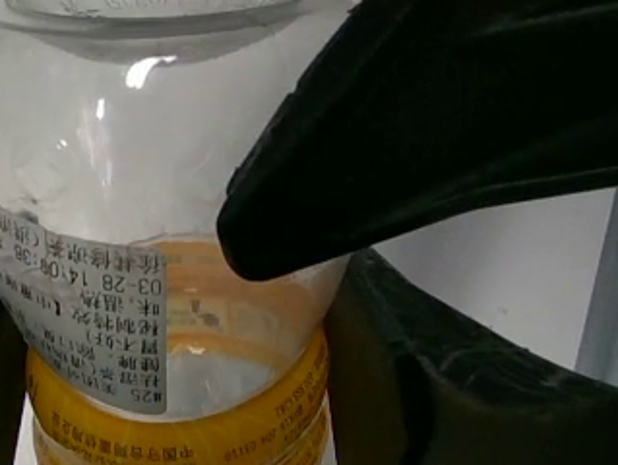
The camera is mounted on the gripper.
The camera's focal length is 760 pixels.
need distance the bottle @ (136, 167) to point (16, 413)

Roughly 5.5cm

Find the depth of point (591, 148).

Roughly 9.2cm

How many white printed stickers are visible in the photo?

One

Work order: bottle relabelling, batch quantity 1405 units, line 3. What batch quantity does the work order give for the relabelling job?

The batch quantity is 1405 units.

How far into the scene is the bottle @ (136, 167), counting from the camera?

Roughly 9.2cm

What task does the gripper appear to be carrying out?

Gripping a bottle

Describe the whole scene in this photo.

A clear container with a white printed label and a yellow-orange band of printing sits between dark gripper fingers. The printing on the label appears upside down. The background is plain and pale.

How far back from the lens is point (41, 55)?

Roughly 9.1cm

